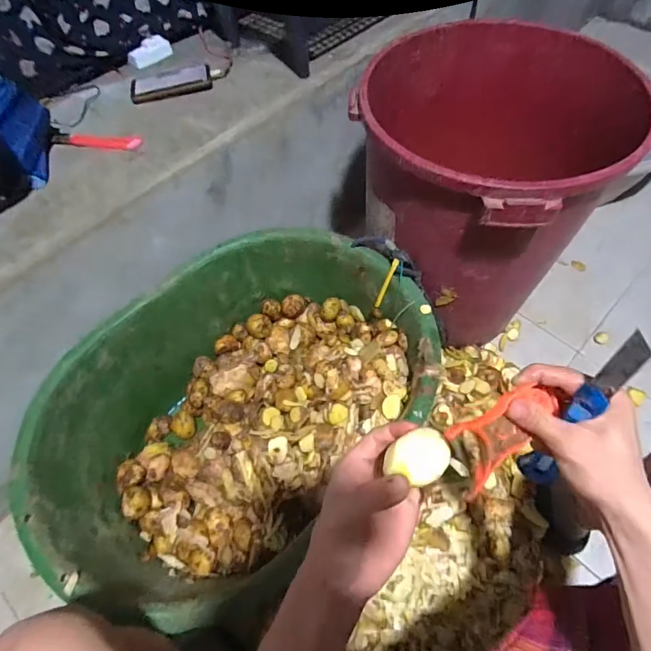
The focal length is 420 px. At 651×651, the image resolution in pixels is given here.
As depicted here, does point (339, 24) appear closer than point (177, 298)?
No

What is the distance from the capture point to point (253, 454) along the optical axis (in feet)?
2.502

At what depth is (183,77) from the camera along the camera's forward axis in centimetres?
85.2

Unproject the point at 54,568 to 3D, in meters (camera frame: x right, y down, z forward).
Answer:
(-0.352, 0.314, 0.540)

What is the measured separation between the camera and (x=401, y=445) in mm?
311

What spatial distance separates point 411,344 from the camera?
30.48 inches

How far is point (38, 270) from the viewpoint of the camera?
643 mm

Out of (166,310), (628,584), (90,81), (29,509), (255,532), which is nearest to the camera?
(628,584)

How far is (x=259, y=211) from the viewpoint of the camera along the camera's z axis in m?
0.899

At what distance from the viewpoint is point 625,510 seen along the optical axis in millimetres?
303

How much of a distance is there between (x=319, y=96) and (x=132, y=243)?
0.472 m

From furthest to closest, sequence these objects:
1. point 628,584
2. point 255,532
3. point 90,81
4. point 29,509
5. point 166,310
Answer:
point 90,81
point 166,310
point 255,532
point 29,509
point 628,584

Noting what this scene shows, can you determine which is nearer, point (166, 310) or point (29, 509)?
point (29, 509)

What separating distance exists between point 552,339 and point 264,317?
695 millimetres

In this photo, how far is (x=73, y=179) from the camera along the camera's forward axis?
2.464ft

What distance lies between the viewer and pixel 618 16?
1.693 metres

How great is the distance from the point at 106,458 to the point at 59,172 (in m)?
0.537

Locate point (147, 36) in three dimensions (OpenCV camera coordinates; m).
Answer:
(-0.393, -0.638, 0.922)

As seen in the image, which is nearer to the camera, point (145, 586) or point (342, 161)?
point (145, 586)

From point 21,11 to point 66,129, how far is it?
208 mm

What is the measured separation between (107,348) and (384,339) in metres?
0.507

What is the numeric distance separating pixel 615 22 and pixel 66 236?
2208 mm

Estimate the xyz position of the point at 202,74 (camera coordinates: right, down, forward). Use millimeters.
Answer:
(-251, -511, 850)
